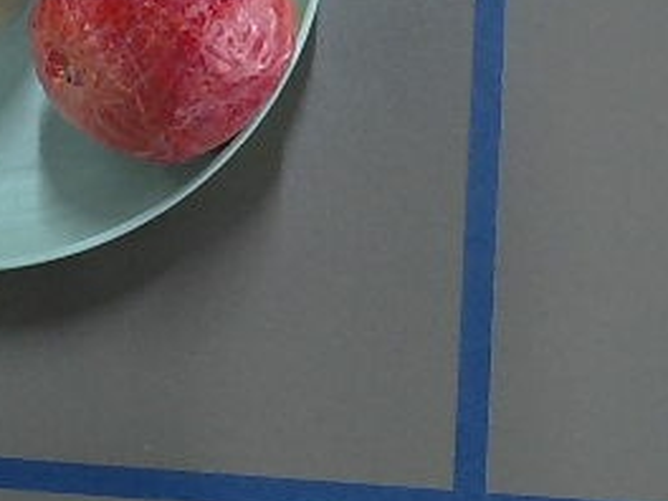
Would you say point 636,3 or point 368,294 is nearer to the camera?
point 368,294

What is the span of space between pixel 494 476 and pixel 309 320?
0.078 meters

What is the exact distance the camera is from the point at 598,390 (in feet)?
1.295

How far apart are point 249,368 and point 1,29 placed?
0.444ft

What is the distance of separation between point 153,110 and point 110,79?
1.5 centimetres

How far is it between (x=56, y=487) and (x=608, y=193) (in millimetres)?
206

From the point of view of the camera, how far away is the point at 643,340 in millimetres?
400

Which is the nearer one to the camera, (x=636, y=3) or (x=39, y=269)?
(x=39, y=269)

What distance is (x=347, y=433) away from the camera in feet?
1.258

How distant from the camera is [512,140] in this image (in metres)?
0.408

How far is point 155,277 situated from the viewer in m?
0.386

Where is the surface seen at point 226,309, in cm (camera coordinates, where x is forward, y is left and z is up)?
(38.7, 3.6, -2.0)

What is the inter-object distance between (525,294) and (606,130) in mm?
62

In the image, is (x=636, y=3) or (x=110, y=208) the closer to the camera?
(x=110, y=208)

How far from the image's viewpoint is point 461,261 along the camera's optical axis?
398 millimetres

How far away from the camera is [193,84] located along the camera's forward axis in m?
0.328

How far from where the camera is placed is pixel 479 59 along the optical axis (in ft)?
1.354

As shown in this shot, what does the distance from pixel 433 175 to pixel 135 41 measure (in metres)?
0.124

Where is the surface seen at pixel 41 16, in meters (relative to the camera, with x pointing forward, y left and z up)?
(0.333, 0.084, 0.068)

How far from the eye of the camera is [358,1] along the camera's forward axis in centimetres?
41.2

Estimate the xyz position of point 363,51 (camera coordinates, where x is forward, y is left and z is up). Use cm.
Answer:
(40.9, -0.9, 6.7)
